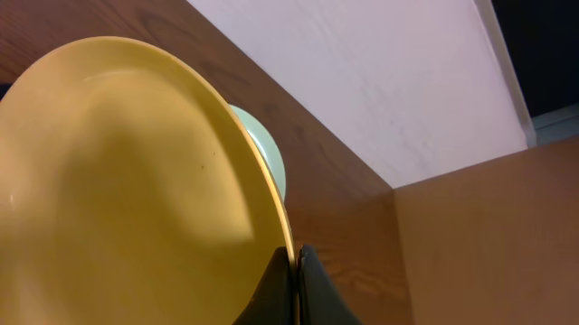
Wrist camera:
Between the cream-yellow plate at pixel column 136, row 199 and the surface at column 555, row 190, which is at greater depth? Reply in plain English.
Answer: The surface at column 555, row 190, I'd say.
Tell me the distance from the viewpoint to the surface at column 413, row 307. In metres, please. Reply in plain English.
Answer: 0.718m or so.
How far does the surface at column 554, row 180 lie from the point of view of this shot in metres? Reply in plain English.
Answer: Its depth is about 0.678m.
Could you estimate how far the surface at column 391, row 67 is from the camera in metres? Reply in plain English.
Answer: About 0.576m from the camera.
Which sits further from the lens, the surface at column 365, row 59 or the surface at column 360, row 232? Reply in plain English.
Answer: I think the surface at column 360, row 232.
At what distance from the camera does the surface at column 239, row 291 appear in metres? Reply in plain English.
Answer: It's about 0.119m away.
